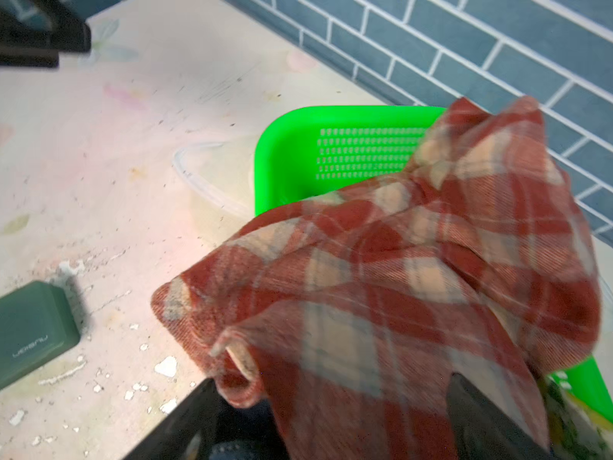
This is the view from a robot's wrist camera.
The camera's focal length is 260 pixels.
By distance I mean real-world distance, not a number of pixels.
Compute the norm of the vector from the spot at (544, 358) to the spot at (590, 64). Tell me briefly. Roughly 11.9 inches in a straight line.
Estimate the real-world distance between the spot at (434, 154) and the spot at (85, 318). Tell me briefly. My estimate is 15.6 inches.
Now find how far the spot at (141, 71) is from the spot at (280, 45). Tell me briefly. Best guess: 9.0 inches.
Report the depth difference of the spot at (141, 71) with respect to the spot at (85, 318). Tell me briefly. 5.9 inches farther.
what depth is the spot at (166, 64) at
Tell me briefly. I'd say 17.6 inches.
